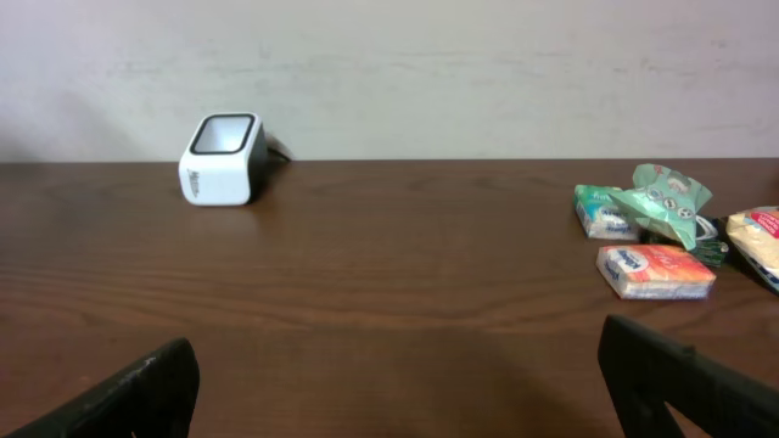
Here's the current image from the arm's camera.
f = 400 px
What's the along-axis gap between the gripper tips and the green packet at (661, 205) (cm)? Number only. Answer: 26.6
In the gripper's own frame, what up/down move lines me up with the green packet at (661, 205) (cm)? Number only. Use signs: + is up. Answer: -6.9
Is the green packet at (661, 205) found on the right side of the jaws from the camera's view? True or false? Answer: True.
